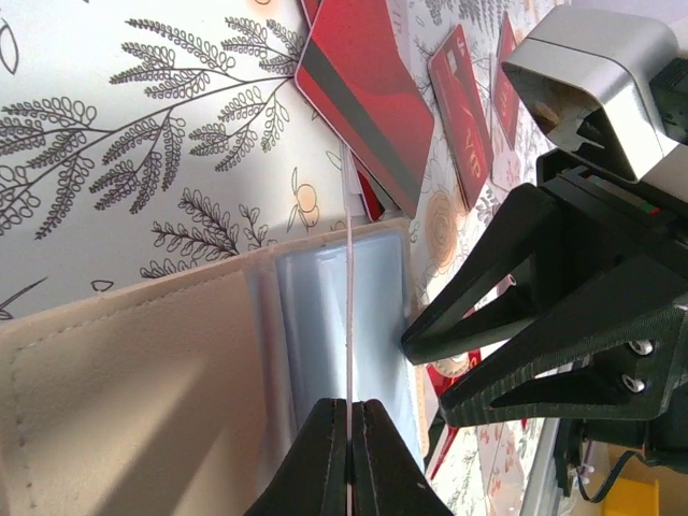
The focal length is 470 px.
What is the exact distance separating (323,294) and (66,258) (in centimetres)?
6.8

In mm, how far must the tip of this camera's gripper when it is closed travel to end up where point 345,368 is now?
44

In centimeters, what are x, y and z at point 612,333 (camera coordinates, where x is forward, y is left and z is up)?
(13.5, -7.8, -2.2)

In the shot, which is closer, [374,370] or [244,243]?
[244,243]

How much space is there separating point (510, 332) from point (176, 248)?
0.471 ft

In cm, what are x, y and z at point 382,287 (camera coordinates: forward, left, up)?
(16.4, -1.3, -1.0)

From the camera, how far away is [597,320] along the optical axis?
5.42 inches

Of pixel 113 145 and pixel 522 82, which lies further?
pixel 522 82

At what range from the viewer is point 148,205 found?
0.325 feet

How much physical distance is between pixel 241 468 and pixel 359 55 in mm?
136

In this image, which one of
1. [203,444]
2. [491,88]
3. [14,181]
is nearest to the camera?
[14,181]

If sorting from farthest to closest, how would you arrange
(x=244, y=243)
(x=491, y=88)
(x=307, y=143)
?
(x=491, y=88) > (x=307, y=143) > (x=244, y=243)

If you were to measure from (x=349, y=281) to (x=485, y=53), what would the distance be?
21.8 centimetres

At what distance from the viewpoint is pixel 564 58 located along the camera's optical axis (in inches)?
4.90

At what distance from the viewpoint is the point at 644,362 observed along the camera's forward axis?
0.151 m

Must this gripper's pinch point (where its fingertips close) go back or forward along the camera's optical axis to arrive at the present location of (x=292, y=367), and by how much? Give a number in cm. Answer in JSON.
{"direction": "forward", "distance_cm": 3.3}

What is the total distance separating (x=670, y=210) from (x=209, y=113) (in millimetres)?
146

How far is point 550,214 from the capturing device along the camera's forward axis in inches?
6.64

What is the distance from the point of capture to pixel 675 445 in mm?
452

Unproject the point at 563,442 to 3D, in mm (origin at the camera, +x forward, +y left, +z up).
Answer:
(465, -221, -185)

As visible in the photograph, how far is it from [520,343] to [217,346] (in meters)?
0.096

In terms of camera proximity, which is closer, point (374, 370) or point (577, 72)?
point (577, 72)

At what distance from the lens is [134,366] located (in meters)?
0.087

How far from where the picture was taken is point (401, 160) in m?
0.190

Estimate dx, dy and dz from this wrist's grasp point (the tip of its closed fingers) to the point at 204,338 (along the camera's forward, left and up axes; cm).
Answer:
(0.7, 3.2, 1.7)

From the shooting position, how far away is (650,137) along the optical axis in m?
0.123

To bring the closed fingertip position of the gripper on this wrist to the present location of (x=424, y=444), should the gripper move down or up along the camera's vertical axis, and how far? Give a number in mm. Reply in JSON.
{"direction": "down", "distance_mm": 49}
